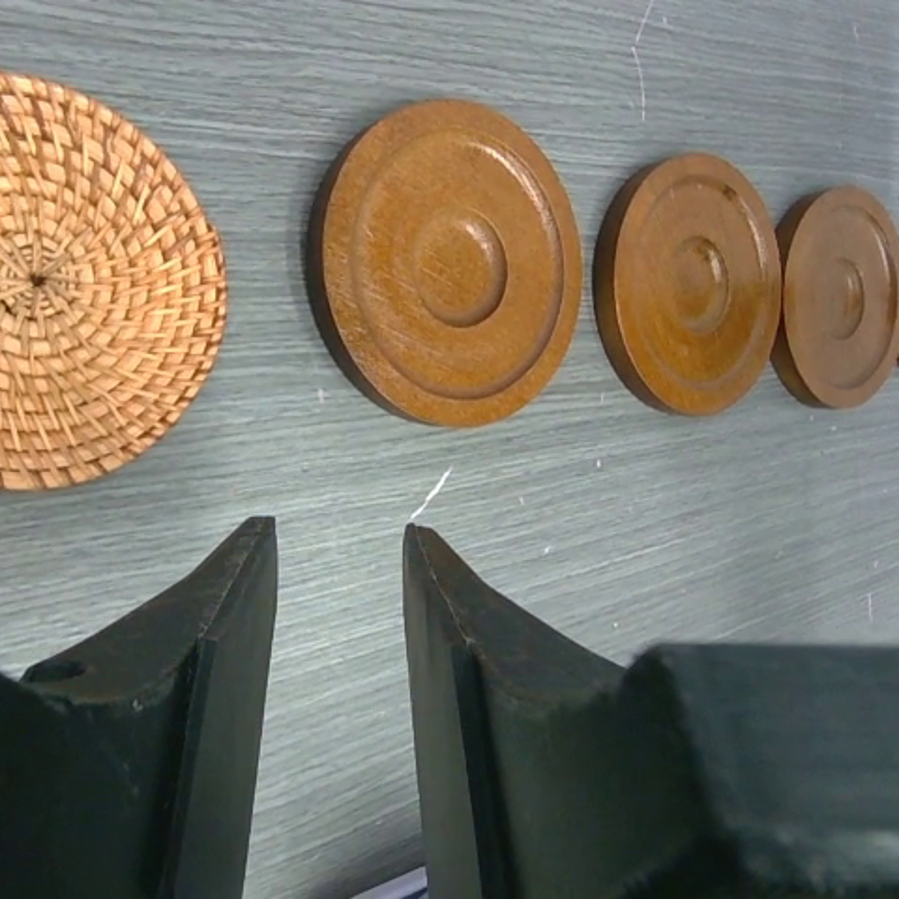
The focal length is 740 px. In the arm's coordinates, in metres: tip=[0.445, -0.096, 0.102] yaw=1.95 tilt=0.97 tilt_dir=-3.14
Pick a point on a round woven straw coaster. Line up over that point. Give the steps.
Round woven straw coaster: pixel (2, 270)
Spot straight below the gripper: (208, 506)
Gap right in the picture ≈ -0.059 m
Gap up in the picture ≈ 0.063 m
Picture right, in the arm's axes = (cos(yaw), sin(yaw)) = (cos(1.95), sin(1.95)) = (-0.370, 0.929)
Picture up, in the arm's axes = (-sin(yaw), cos(yaw)) = (-0.929, -0.370)
Move = gap right × picture right + gap up × picture up = -0.059 × (-0.370, 0.929) + 0.063 × (-0.929, -0.370) = (-0.037, -0.078) m
New position = tip + move = (0.445, -0.096) + (-0.037, -0.078) = (0.408, -0.174) m
Distance to move = √((-0.037)² + (-0.078)²) = 0.086 m
Lined up before moving (within 0.02 m)? 0.086 ≥ 0.02, so no
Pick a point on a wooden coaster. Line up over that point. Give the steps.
Wooden coaster: pixel (444, 238)
Spot straight below the gripper: (208, 506)
Gap right in the picture ≈ 0.078 m
Gap up in the picture ≈ 0.090 m
Picture right, in the arm's axes = (cos(yaw), sin(yaw)) = (cos(1.95), sin(1.95)) = (-0.370, 0.929)
Picture up, in the arm's axes = (-sin(yaw), cos(yaw)) = (-0.929, -0.370)
Move = gap right × picture right + gap up × picture up = 0.078 × (-0.370, 0.929) + 0.090 × (-0.929, -0.370) = (-0.112, 0.039) m
New position = tip + move = (0.445, -0.096) + (-0.112, 0.039) = (0.333, -0.057) m
Distance to move = √((-0.112)² + 0.039²) = 0.119 m
Lined up before moving (within 0.02 m)? 0.119 ≥ 0.02, so no
